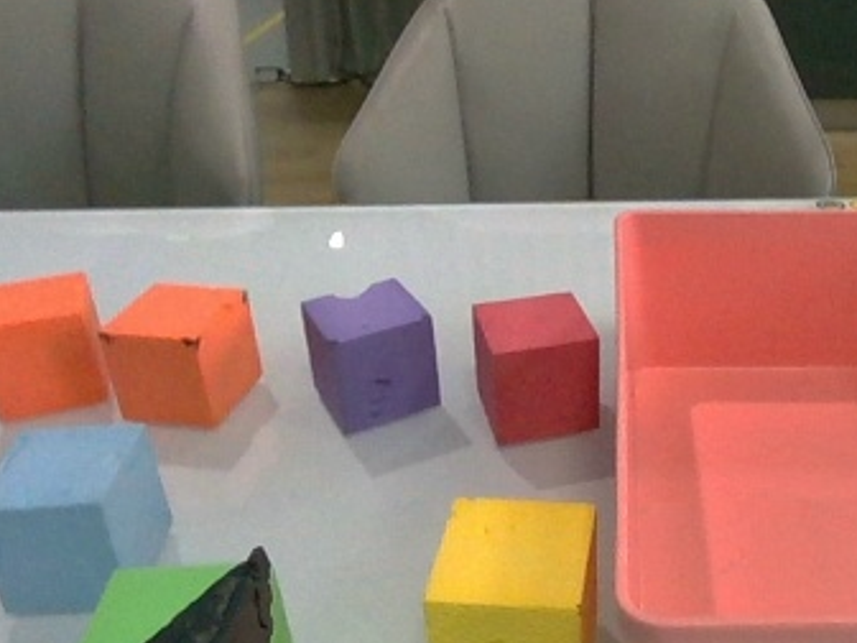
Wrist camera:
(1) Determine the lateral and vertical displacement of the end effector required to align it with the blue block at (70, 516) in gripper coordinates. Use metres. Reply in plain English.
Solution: The in-plane displacement from the gripper axis to the blue block at (70, 516) amounts to 0.223 m left and 0.211 m down.
